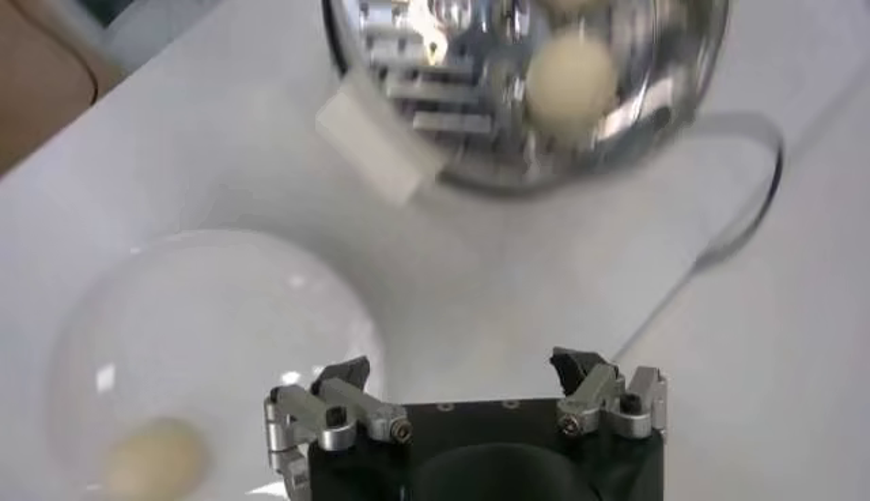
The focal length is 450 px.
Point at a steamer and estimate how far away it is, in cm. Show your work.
Location: (409, 68)
Edges: (328, 102), (702, 102)
Apparent size = 702 − 328 = 374 px
Physical size ≈ 27.3 cm
Depth = focal length × physical size / apparent size = 450 × 27.3 / 374 = 32.8 cm
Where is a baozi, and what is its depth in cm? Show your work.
Location: (570, 79)
Edges: (534, 53), (603, 115)
Apparent size = √((603 − 534)² + (115 − 53)²) = 93 px
Physical size ≈ 7.6 cm
Depth = focal length × physical size / apparent size = 450 × 7.6 / 93 = 36.8 cm
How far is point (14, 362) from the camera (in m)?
0.41
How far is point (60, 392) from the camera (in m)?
0.42
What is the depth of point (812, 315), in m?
0.65
